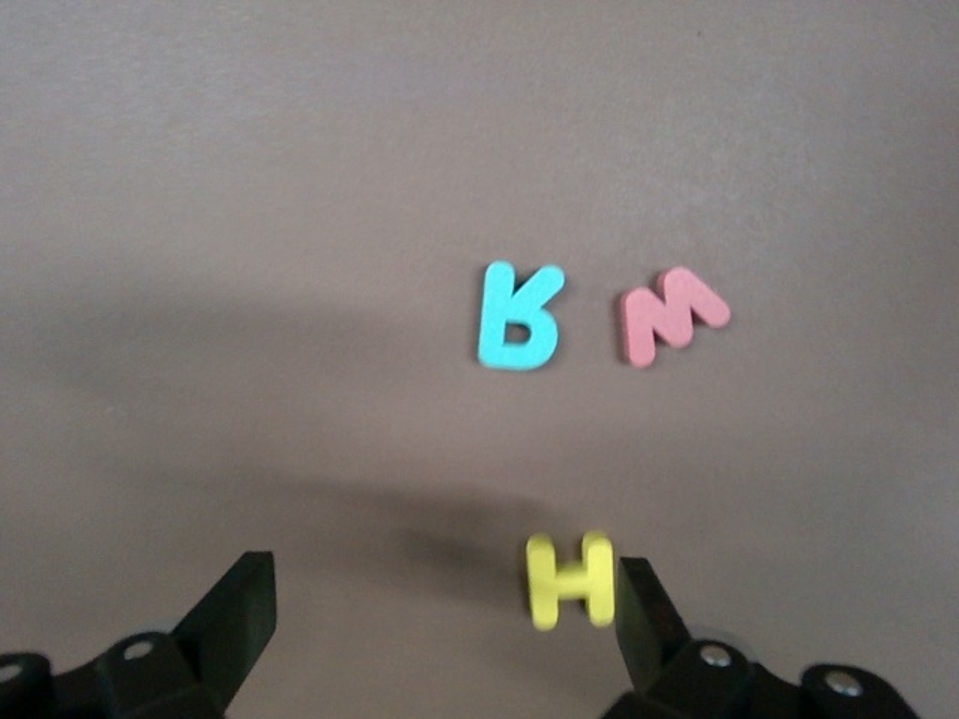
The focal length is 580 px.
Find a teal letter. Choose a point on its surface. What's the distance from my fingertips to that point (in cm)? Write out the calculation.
Where the fingertips would meet: pixel (447, 585), depth ≈ 16.4 cm
Teal letter: pixel (507, 306), depth ≈ 18.8 cm
Ahead = object depth − fingertip depth = 18.8 − 16.4 = 2.4 cm
Right of the fingertips ≈ 1.8 cm
Down from the fingertips ≈ -8.2 cm
Straight-line distance = √(ahead² + right² + down²) = √(2.4² + 1.8² + (-8.2)²) = 8.7 cm
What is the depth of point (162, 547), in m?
0.209
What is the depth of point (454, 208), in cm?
19.0
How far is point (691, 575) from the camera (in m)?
0.212
